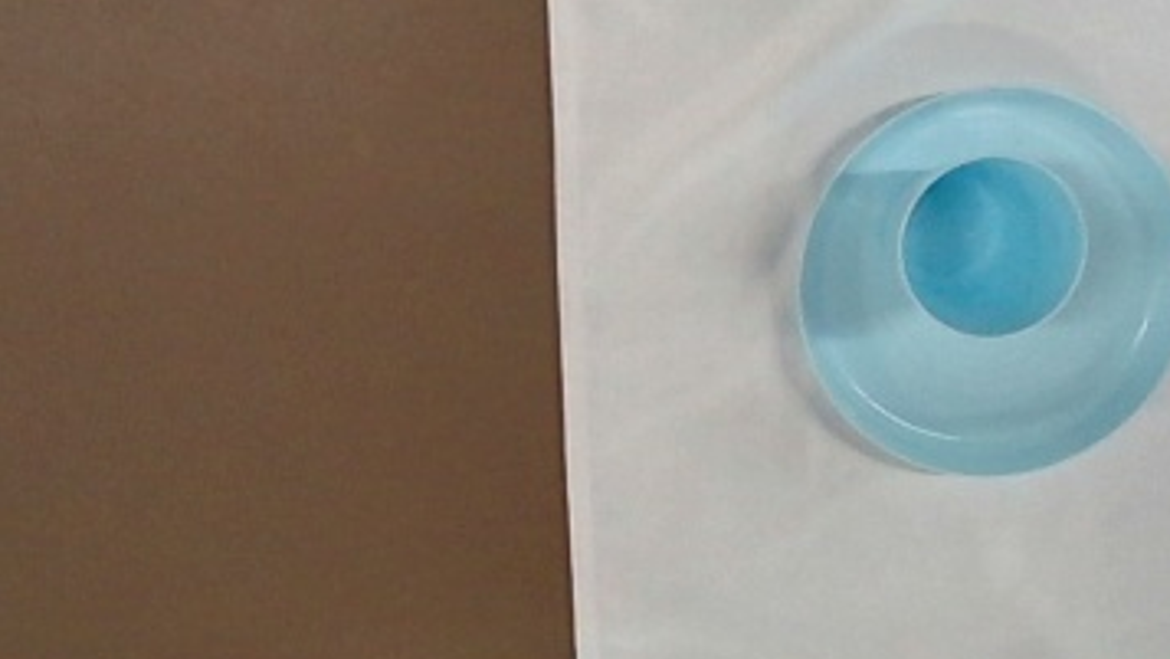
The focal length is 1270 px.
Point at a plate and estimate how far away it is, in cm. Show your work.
Position in the image: (997, 283)
Opposite edges: (996, 90), (996, 473)
Span in the image = 473 - 90 = 383 px
Actual span ≈ 18.4 cm
Depth = focal length × actual span / span in the image = 1270 × 18.4 / 383 = 61.0 cm
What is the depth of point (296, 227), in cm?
61.1
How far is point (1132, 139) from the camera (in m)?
0.596
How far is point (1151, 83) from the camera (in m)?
0.595
